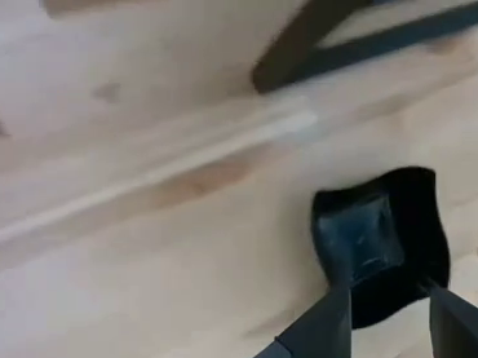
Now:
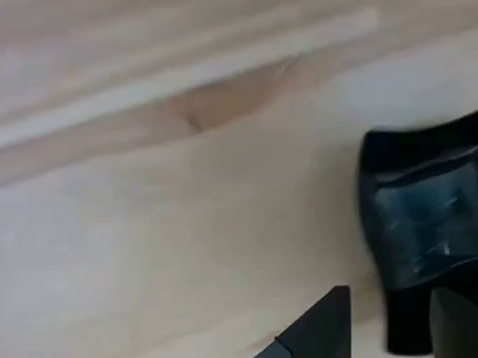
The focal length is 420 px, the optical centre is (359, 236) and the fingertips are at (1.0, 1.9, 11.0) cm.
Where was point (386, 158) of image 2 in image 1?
[329, 207]
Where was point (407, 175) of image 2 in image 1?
[343, 216]
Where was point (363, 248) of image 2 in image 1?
[315, 266]
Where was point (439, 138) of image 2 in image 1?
[362, 192]
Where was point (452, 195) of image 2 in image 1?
[371, 228]
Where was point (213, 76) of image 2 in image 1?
[211, 158]
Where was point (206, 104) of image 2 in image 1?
[207, 176]
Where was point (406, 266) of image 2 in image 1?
[346, 275]
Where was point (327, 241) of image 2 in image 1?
[289, 263]
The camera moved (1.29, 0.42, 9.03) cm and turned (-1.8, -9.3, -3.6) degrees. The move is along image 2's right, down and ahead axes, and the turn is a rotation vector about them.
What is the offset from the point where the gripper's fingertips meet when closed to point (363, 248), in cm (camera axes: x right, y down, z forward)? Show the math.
Same point in image 1: (315, 266)
Lens distortion: small
With the camera's turn undone = (315, 266) rotated by (1.8, 9.3, 3.6) degrees = (382, 252)
Shift in x = 382 - 363 = 19 px
Pixels from centre = 382 - 359 = 23 px
Depth = (focal length * move right - pixels from centre * move ahead) / shift = (420 * 1.29 - 23 * 9.03) / 19 = (541.8 - 207.69) / 19 = 334.11 / 19 = 17.6 cm
Right of the camera = (x - centre x) * depth / focal length = (363 - 359) * 17.6 / 420 = 0.2 cm
Down from the camera = (y - centre y) * depth / focal length = (248 - 236) * 17.6 / 420 = 0.5 cm
Offset = (right, down, depth) - fingertips = (0.2, 0.5, 17.6) - (1.0, 1.9, 11.0) = (-0.8, -1.4, 6.6) cm
Would the fingertips close on that exact spot? no
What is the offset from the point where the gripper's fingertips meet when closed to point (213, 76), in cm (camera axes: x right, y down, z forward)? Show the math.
Same point in image 1: (211, 158)
Lens distortion: small
With the camera's turn undone = (211, 158) rotated by (1.8, 9.3, 3.6) degrees = (289, 141)
Shift in x = 289 - 213 = 76 px
Pixels from centre = 289 - 359 = -70 px
Depth = (focal length * move right - pixels from centre * move ahead) / shift = (420 * 1.29 - (-70) * 9.03) / 76 = (541.8 - (-632.1)) / 76 = 1173.9 / 76 = 15.4 cm
Right of the camera = (x - centre x) * depth / focal length = (213 - 359) * 15.4 / 420 = -5.4 cm
Down from the camera = (y - centre y) * depth / focal length = (76 - 236) * 15.4 / 420 = -5.9 cm
Offset = (right, down, depth) - fingertips = (-5.4, -5.9, 15.4) - (1.0, 1.9, 11.0) = (-6.4, -7.8, 4.4) cm
Would the fingertips close on that exact spot? no
